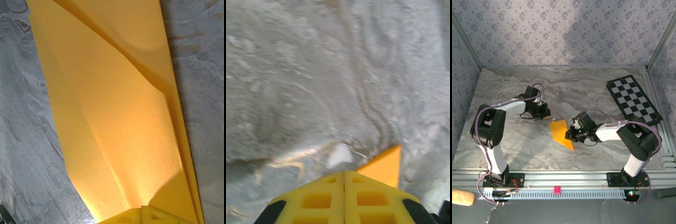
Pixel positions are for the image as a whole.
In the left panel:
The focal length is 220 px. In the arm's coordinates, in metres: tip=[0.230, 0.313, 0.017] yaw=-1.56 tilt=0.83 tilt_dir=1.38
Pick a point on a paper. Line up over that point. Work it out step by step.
Paper: at (116, 112)
Going straight down, the gripper lands at: (146, 215)
Error right in the picture ≈ -0.010 m
Error up in the picture ≈ 0.045 m
Picture right, in the arm's axes = (cos(yaw), sin(yaw)) = (cos(-1.56), sin(-1.56)) = (0.011, -1.000)
Picture up, in the arm's axes = (-sin(yaw), cos(yaw)) = (1.000, 0.011)
Move = error right × picture right + error up × picture up = -0.010 × (0.011, -1.000) + 0.045 × (1.000, 0.011) = (0.045, 0.010) m
New position = tip + move = (0.230, 0.313) + (0.045, 0.010) = (0.275, 0.323) m
Length of the move = √(0.045² + 0.010²) = 0.046 m
Already lined up (within 0.02 m)? 0.046 ≥ 0.02, so no
